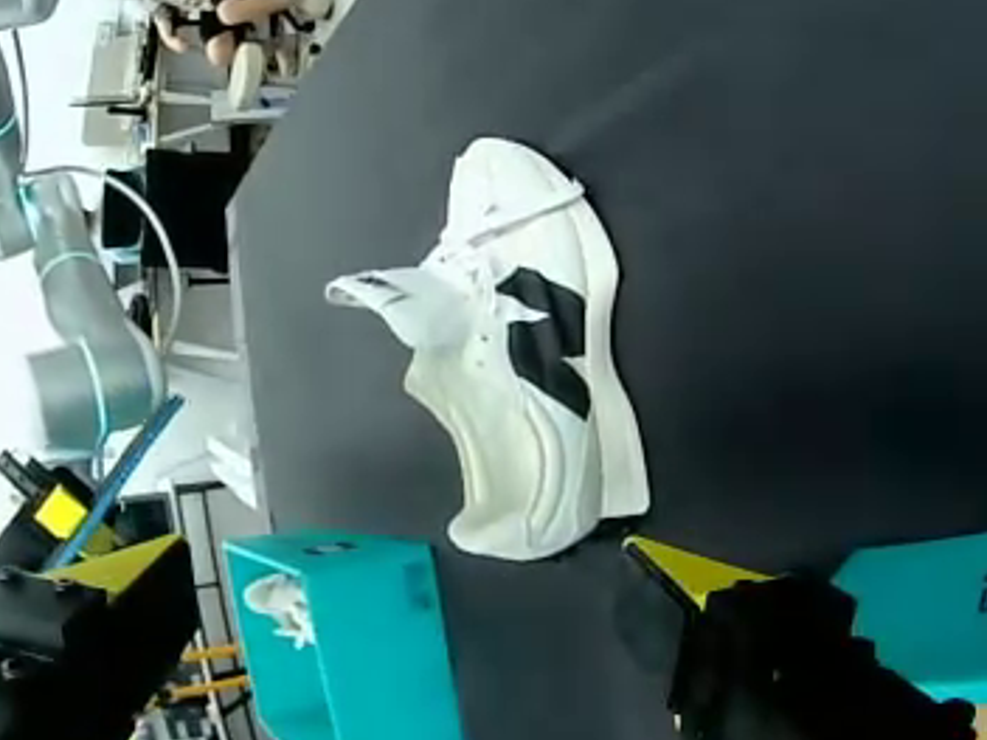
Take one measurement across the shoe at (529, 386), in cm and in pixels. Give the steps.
Real span ≈ 20.8 cm
Opposite edges: (446, 227), (598, 519)
Apparent span = sqrt((598 - 446)^2 + (519 - 227)^2) = 329 px
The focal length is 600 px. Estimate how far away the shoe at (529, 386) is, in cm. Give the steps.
Depth = focal length * real span / apparent span = 600 * 20.8 / 329 = 37.9 cm
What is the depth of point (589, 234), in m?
0.37
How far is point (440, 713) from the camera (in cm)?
52.4
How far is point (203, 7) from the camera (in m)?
2.60
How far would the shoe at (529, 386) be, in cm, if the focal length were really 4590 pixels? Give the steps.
Depth = focal length * real span / apparent span = 4590 * 20.8 / 329 = 290.2 cm
